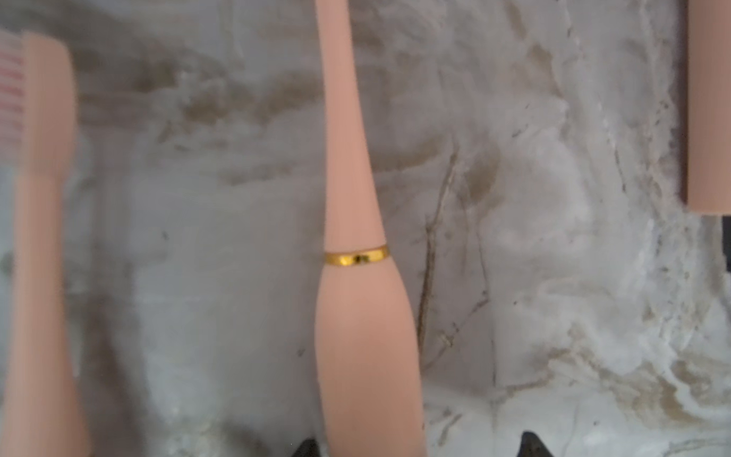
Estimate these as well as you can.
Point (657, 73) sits 99 mm from the camera.
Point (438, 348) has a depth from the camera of 97 mm.
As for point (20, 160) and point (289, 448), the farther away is point (289, 448).
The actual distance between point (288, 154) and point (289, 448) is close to 70 mm.
